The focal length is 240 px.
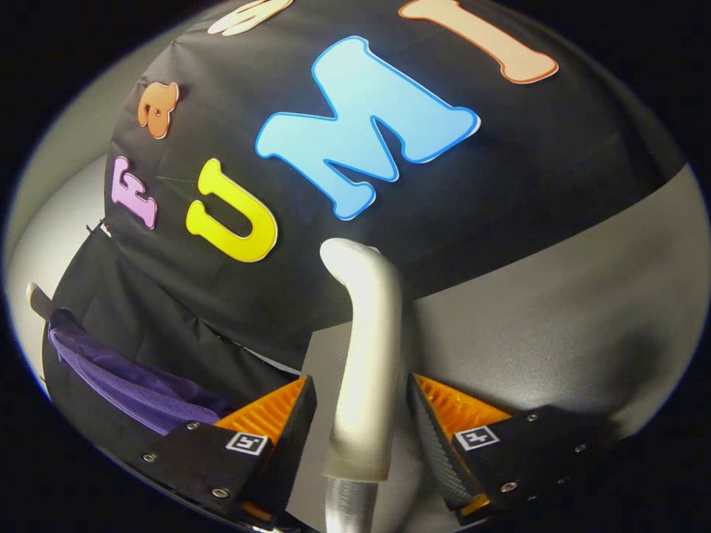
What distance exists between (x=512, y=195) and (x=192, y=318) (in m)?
1.223

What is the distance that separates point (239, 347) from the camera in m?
0.953

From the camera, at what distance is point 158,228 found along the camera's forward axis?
2.162 ft

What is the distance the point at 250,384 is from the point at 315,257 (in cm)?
81.8

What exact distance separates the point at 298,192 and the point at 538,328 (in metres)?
0.497

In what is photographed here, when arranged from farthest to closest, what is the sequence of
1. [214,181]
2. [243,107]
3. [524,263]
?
1. [214,181]
2. [243,107]
3. [524,263]

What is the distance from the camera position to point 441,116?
0.302 metres

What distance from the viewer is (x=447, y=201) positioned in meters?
0.418

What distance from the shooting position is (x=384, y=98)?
30.1 cm

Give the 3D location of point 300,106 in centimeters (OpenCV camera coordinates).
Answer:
(-10.1, -33.8, 34.2)

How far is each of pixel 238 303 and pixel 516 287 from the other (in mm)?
874

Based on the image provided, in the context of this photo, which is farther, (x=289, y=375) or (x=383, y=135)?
(x=289, y=375)

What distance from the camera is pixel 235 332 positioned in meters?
0.874

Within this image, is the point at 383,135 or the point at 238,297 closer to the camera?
the point at 383,135

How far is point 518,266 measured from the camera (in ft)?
0.484

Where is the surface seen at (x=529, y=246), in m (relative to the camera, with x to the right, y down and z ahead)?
(0.371, -0.053, 0.423)

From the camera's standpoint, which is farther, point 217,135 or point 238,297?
point 238,297

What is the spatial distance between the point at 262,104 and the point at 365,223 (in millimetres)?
369

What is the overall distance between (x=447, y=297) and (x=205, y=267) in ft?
2.656

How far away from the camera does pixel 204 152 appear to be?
0.450 meters

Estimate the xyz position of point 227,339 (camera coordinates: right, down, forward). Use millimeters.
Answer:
(-570, 366, 928)

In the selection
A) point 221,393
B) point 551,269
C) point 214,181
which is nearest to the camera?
point 551,269

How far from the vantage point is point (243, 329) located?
2.840ft
